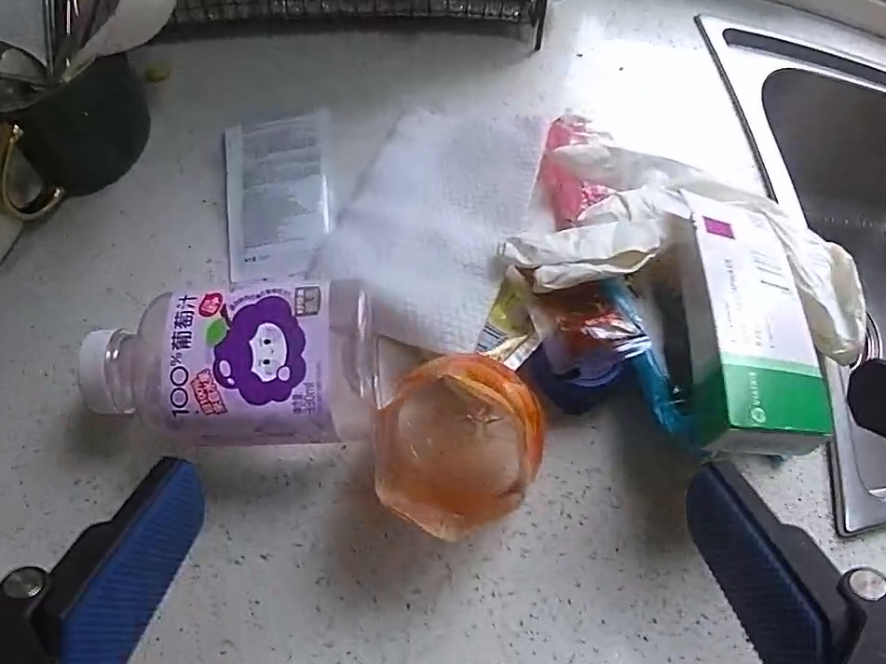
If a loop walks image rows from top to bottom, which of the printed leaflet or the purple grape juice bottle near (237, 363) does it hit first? the printed leaflet
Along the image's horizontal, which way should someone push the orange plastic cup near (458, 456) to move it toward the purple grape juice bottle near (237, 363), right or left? left
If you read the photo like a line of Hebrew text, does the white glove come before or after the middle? before
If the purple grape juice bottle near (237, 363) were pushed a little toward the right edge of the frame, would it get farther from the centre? no
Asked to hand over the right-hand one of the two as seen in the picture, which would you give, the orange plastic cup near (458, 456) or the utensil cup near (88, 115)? the orange plastic cup
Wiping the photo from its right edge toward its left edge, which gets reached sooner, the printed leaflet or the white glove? the white glove
